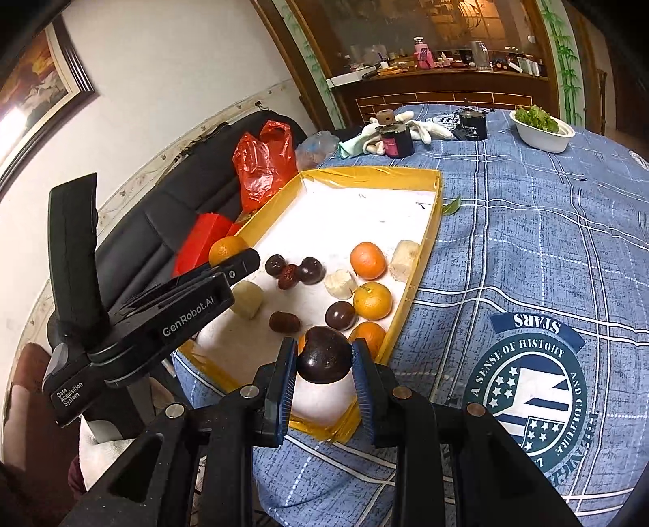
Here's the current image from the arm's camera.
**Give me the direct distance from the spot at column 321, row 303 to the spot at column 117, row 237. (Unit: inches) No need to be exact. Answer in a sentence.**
The spot at column 321, row 303 and the spot at column 117, row 237 are 43 in apart.

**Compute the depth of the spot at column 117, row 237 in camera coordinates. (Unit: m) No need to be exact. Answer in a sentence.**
From the viewpoint of this photo, the spot at column 117, row 237 is 0.82 m away.

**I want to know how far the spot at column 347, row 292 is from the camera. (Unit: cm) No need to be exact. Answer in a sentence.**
The spot at column 347, row 292 lies at roughly 24 cm from the camera.

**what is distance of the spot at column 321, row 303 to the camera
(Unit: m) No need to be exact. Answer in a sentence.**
The range from the camera to the spot at column 321, row 303 is 0.25 m.

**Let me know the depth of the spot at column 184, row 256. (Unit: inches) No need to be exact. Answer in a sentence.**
Along the camera's viewing axis, the spot at column 184, row 256 is 34 in out.

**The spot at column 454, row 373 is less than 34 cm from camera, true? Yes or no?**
yes

